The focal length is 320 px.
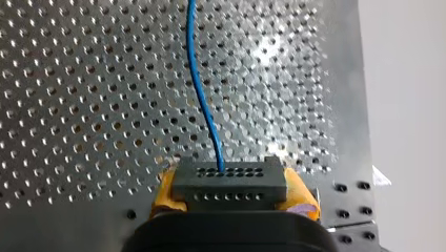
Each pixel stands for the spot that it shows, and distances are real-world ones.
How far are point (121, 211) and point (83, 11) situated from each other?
0.21 meters

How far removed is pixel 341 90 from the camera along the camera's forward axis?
378mm

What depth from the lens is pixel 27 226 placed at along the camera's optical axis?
0.32 m

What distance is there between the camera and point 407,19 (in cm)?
40.3

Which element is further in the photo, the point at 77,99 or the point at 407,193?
the point at 407,193

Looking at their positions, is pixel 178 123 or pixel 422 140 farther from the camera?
pixel 422 140

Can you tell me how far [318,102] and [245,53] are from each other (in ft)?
0.34

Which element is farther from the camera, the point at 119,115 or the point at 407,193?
the point at 407,193

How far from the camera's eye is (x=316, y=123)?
37.3cm

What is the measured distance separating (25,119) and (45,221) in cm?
10.6

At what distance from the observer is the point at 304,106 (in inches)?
14.59

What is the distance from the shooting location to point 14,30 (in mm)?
320

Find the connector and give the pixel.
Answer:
[228, 181]

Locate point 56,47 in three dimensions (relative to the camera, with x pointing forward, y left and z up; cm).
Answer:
(32.6, 17.2, 8.9)

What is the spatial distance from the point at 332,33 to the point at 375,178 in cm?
18.9

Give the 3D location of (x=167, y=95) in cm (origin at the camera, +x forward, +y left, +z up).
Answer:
(34.5, 6.2, 4.4)

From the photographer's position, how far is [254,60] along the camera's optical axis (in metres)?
0.36

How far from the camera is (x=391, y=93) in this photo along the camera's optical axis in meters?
0.40
